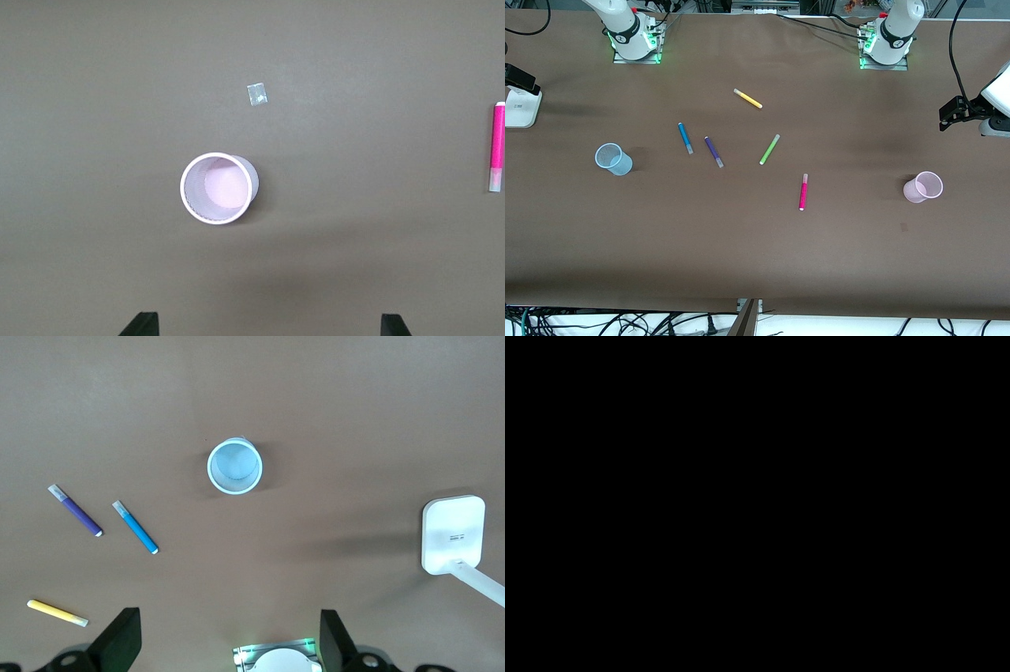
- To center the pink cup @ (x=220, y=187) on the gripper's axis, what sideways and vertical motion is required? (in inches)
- 3.9 inches left and 0.7 inches up to line up with the pink cup @ (x=220, y=187).
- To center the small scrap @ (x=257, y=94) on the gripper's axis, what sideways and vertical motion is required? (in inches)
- 1.8 inches left and 6.0 inches up to line up with the small scrap @ (x=257, y=94).
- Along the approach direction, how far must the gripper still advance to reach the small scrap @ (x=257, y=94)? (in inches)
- It's 15.5 inches.
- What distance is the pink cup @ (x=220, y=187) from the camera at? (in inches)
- Somewhere near 21.6 inches.
